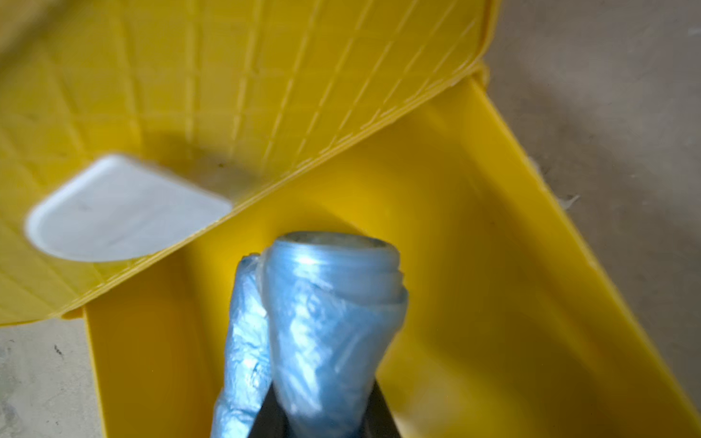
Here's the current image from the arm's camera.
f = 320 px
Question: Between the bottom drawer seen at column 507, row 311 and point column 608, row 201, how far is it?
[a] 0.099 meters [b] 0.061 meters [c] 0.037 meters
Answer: [b] 0.061 meters

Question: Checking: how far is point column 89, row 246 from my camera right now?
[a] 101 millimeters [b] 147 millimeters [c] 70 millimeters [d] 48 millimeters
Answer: [c] 70 millimeters

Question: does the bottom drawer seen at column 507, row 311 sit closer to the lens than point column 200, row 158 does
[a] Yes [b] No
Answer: [b] No

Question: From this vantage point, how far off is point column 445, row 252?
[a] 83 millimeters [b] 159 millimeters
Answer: [b] 159 millimeters

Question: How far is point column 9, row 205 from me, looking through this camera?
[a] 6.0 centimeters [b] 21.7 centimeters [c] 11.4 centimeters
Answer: [a] 6.0 centimeters

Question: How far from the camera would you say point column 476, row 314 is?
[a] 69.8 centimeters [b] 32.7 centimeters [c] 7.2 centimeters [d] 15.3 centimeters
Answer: [d] 15.3 centimeters

